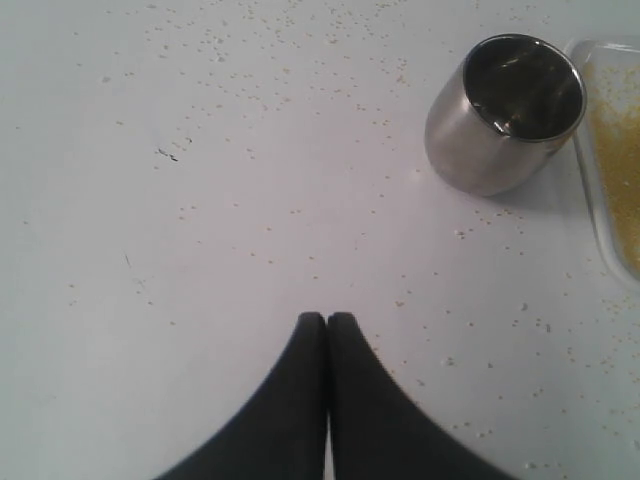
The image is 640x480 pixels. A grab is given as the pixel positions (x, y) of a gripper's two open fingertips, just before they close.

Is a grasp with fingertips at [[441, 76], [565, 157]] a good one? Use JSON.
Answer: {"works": true}

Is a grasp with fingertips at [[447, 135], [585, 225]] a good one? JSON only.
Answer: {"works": false, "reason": "finger_hits_object"}

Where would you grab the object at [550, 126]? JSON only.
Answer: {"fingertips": [[434, 75], [569, 165]]}

